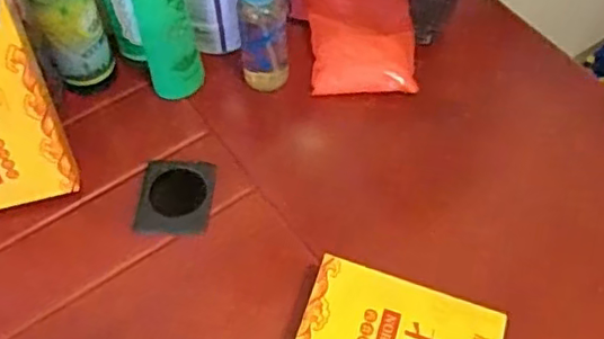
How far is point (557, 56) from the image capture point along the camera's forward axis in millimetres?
623

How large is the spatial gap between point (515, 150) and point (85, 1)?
0.382 meters

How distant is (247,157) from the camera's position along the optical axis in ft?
1.910

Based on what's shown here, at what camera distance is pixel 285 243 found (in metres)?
0.531

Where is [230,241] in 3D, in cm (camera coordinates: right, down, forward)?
(-5.5, 5.6, 52.7)

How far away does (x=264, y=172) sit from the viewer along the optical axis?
575mm

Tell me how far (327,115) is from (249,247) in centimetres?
16.1

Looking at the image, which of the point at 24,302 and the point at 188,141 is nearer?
the point at 24,302

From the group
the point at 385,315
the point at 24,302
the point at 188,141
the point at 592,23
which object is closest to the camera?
the point at 385,315

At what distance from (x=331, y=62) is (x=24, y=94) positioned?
255mm

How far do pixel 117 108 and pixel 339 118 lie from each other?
0.198 m

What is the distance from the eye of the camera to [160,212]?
1.779 feet

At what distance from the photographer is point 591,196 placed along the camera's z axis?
0.563m

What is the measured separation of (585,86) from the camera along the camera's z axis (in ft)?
1.995

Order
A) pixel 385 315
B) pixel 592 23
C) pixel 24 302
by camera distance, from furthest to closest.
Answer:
pixel 592 23, pixel 24 302, pixel 385 315

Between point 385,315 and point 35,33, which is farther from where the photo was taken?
point 35,33

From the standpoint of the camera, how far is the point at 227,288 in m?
0.508

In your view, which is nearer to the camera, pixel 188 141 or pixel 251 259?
pixel 251 259

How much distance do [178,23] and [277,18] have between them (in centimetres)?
7.9

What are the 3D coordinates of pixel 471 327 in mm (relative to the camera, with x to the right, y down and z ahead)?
(115, 107, 457)

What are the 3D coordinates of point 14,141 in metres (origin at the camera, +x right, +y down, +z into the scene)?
(-0.212, -0.021, 0.508)

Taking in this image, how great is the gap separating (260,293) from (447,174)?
20.4 centimetres

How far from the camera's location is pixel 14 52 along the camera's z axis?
0.469 m
